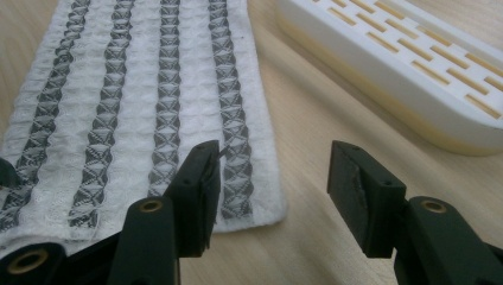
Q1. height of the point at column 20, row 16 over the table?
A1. It's 0.0 cm up.

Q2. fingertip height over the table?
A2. The tips are 1.7 cm up.

